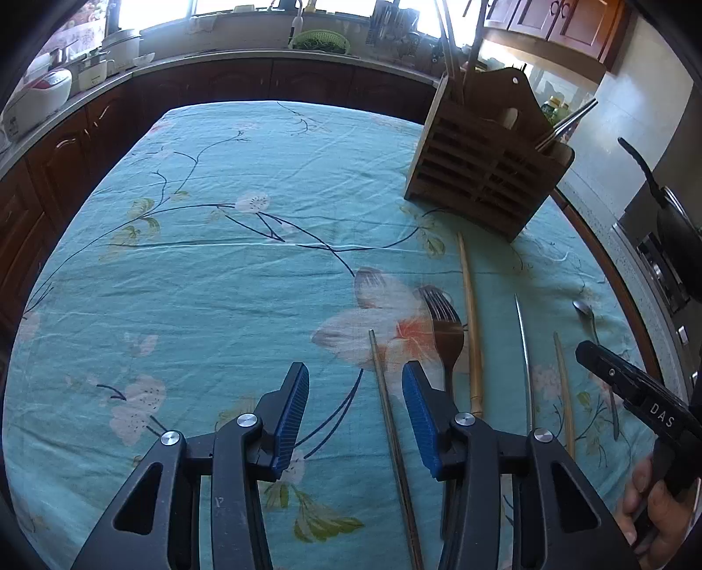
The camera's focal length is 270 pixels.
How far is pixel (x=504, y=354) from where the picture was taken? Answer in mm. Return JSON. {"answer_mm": 210}
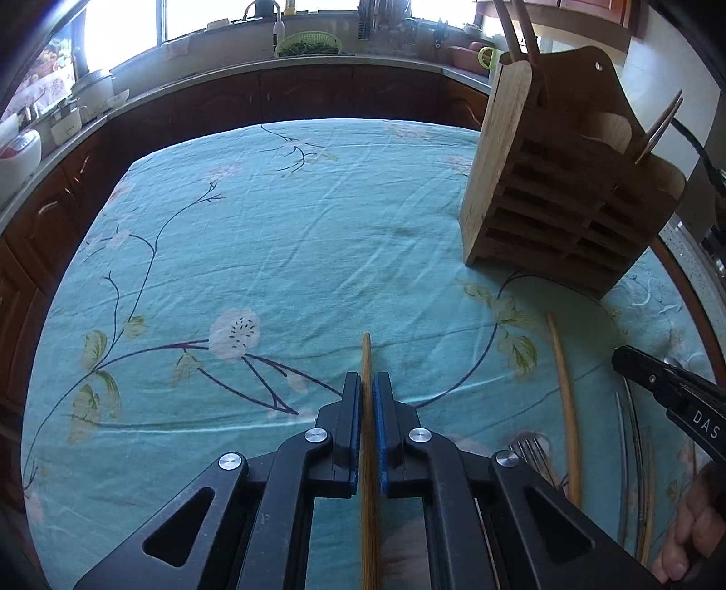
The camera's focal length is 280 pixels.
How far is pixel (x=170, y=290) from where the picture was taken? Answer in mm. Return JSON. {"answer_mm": 170}
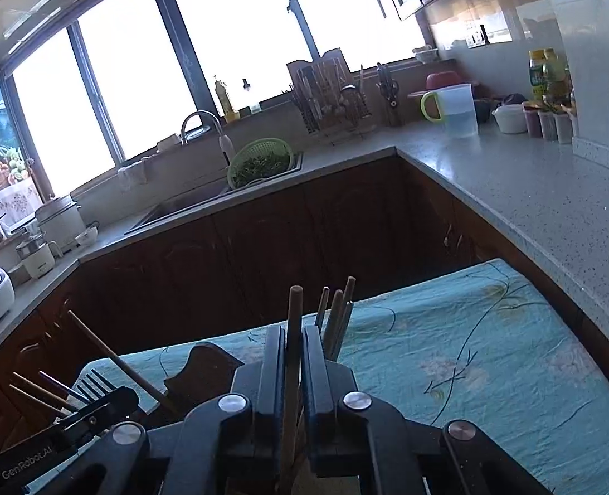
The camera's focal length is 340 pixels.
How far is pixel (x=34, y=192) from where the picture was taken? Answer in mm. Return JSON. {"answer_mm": 1708}
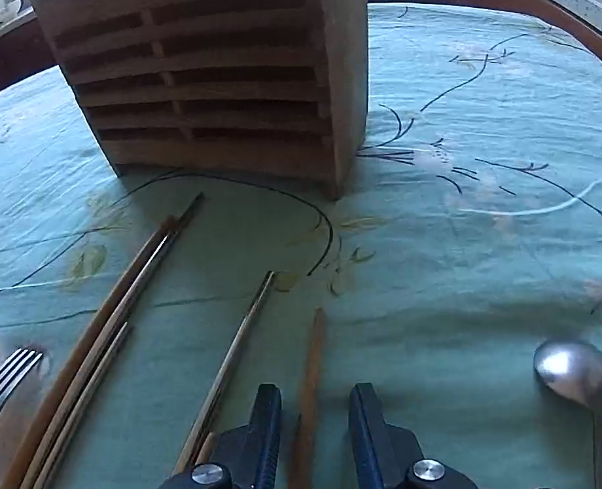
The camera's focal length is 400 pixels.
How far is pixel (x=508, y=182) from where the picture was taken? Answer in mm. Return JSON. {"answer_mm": 172}
